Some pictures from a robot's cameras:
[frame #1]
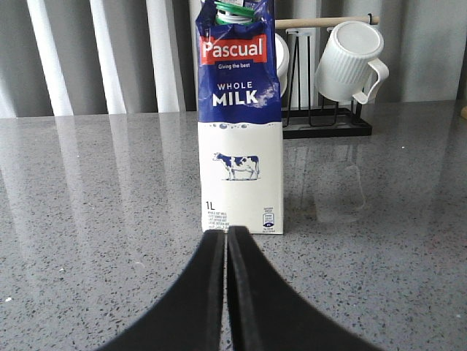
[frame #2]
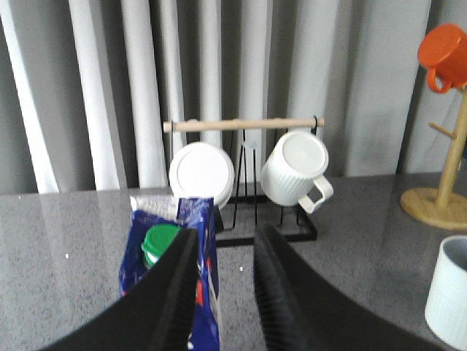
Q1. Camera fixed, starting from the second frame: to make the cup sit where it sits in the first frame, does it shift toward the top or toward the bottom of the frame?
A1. toward the top

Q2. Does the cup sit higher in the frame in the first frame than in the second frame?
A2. yes

